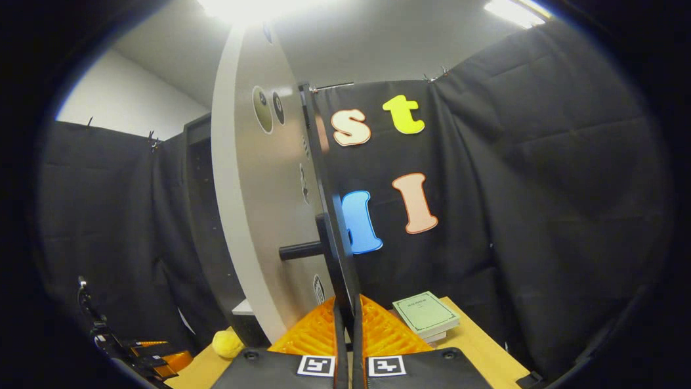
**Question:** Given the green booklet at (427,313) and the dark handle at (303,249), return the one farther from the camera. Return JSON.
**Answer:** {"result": "green booklet"}

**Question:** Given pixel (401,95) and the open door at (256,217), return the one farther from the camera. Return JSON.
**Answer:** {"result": "pixel (401,95)"}

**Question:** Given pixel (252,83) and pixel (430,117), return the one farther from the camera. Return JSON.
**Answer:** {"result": "pixel (430,117)"}

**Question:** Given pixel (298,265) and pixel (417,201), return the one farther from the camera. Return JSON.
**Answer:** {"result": "pixel (417,201)"}

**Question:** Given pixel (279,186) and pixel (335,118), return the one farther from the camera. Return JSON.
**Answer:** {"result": "pixel (335,118)"}

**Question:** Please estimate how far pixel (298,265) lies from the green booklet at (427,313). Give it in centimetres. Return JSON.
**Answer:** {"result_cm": 62.7}

